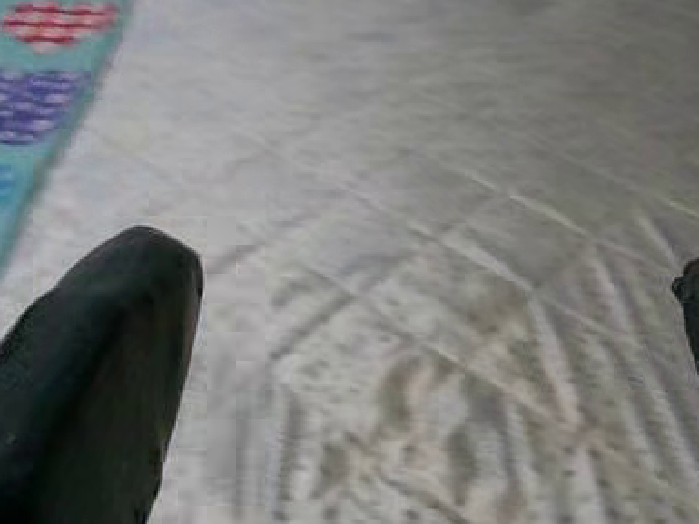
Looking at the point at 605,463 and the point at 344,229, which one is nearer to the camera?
the point at 605,463

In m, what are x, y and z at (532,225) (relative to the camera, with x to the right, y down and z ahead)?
(0.163, -0.033, 0.645)

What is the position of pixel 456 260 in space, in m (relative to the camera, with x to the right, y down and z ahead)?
(0.090, -0.002, 0.609)

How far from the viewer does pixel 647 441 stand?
48.9 cm

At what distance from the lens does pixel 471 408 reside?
0.50 m

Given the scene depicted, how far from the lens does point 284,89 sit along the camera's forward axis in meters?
0.79

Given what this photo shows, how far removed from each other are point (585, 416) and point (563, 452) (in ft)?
0.12

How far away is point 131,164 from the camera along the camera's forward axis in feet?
2.25

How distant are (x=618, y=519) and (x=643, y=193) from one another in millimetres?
351

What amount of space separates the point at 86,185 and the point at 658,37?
0.73m

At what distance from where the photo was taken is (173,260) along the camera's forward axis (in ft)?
0.29

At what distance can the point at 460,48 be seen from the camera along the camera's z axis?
88.3cm

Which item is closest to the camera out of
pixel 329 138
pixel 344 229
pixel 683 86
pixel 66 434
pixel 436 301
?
pixel 66 434

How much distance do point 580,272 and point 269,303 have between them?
0.843ft

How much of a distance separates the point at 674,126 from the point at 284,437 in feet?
1.86

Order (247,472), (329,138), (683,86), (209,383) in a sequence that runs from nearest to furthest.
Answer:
(247,472) < (209,383) < (329,138) < (683,86)

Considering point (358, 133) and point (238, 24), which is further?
point (238, 24)

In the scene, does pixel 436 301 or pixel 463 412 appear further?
pixel 436 301

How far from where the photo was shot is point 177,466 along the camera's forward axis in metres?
0.47

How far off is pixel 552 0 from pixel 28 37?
678mm

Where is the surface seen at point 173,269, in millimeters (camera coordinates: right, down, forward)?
(-21, 1, 88)

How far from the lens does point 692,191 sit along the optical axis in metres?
0.70

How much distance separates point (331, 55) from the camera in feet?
2.81
